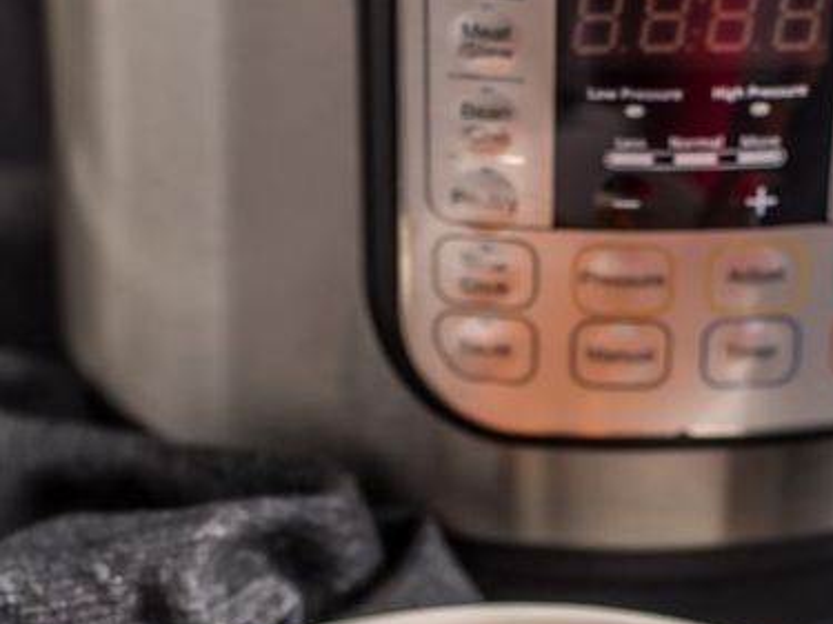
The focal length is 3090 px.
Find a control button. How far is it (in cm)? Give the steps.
Location: (749, 354)
Edges: (703, 360), (798, 345)
Apparent size = √((798 - 703)² + (360 - 345)²) = 96 px
Physical size ≈ 2.2 cm
Depth = focal length × physical size / apparent size = 3090 × 2.2 / 96 = 70.8 cm
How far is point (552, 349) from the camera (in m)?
0.686
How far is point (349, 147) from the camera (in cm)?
67.6
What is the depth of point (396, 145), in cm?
67.2
